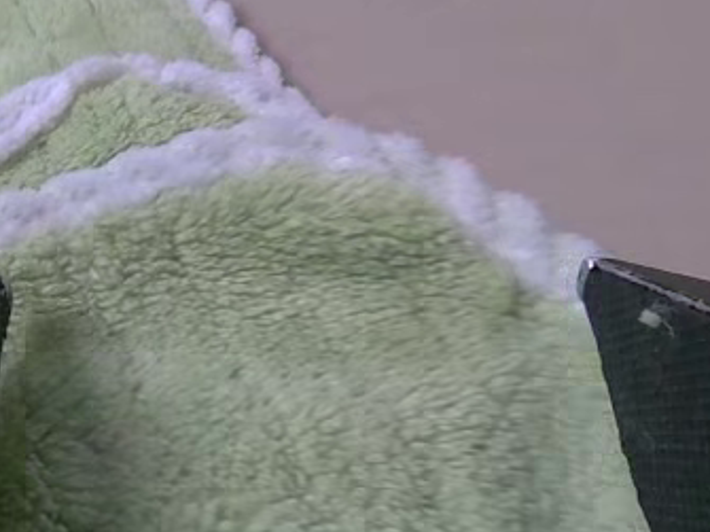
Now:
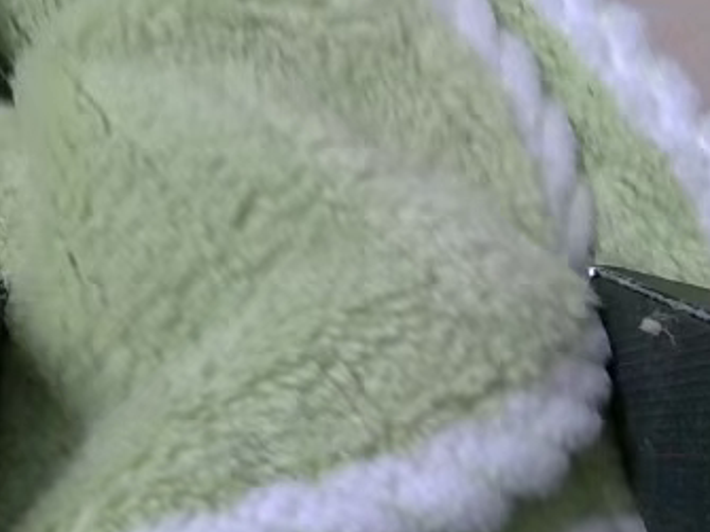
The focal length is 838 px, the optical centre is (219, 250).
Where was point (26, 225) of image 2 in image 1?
moved
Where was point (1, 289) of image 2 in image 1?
on the gripper
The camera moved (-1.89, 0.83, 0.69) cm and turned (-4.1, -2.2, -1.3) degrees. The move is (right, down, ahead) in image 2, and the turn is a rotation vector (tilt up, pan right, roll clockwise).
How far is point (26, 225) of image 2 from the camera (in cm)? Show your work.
In image 1: it moved, so can't triangulate
Depth ≈ 9.8 cm
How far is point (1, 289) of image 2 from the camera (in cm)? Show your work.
In image 1: it moves with the camera, so can't triangulate
Depth ≈ 9.3 cm
